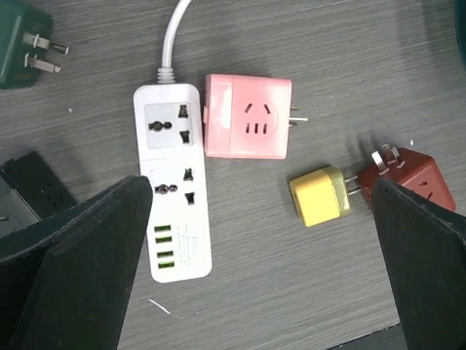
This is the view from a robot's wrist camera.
If a crop mistakenly cut the red cube near (415, 179) out of the photo, which half was removed, right or left?
right
Pulling the yellow plug toward the side edge of the photo it's closest to: right or left?
right
If the red cube near (415, 179) were slid sideways to the nearer side edge of the photo, which edge would it reach, left or right?
right
To drag the yellow plug toward the middle of the image, which side of it do you hold, left or right?
left
With the origin at the white power strip and x increasing to the left in the image, is the pink cube near (247, 116)'s x coordinate negative or positive?
negative
If I tell the robot to shift its gripper leftward in the camera frame, will that help it reach the white power strip?
yes
